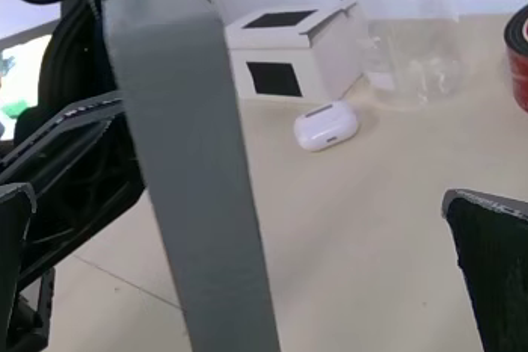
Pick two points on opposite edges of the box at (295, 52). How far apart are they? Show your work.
Actual size ≈ 9.0 cm
Edges: (294, 7), (297, 97)
Apparent size = √((297 − 294)² + (97 − 7)²) = 90 px
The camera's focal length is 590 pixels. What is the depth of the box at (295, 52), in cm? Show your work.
Depth = focal length × actual size ÷ apparent size = 590 × 9.0 ÷ 90 = 59.0 cm
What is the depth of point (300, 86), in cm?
55.8
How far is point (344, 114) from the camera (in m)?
0.513
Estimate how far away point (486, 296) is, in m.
0.088
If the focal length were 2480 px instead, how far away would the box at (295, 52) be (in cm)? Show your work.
Depth = focal length × actual size ÷ apparent size = 2480 × 9.0 ÷ 90 = 248.0 cm
